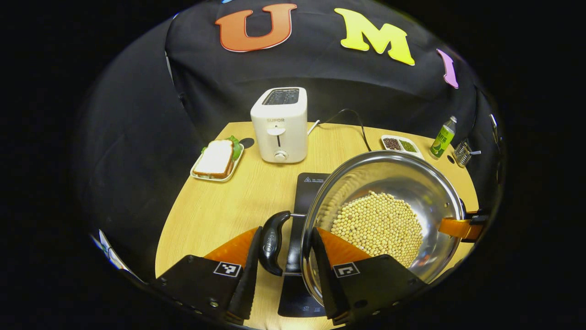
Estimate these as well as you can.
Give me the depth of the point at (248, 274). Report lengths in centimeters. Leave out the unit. 6.1
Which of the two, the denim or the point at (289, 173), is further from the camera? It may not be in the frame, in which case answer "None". None
